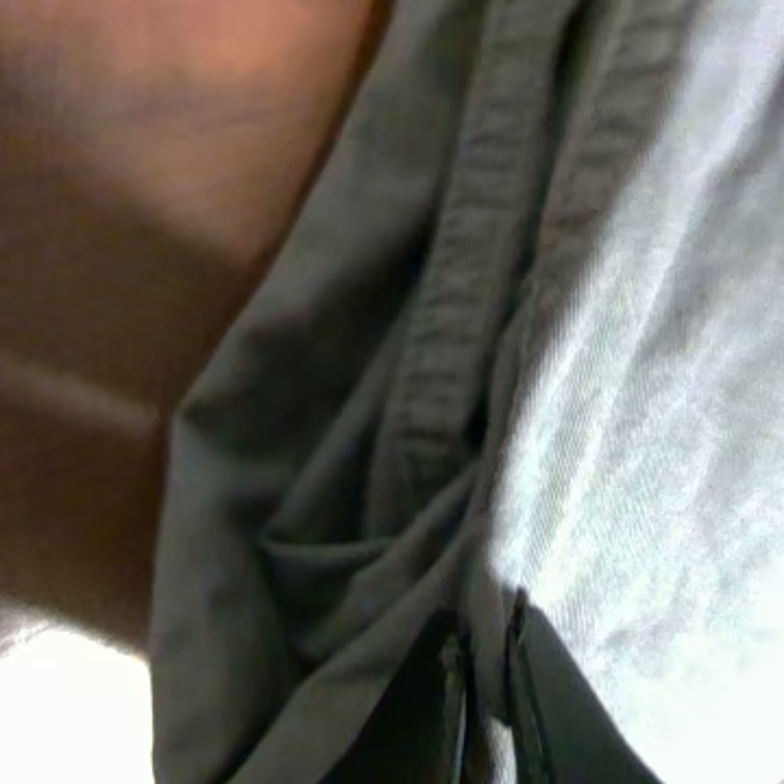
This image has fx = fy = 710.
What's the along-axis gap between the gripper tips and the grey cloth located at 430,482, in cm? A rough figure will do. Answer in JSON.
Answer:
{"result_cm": 3}
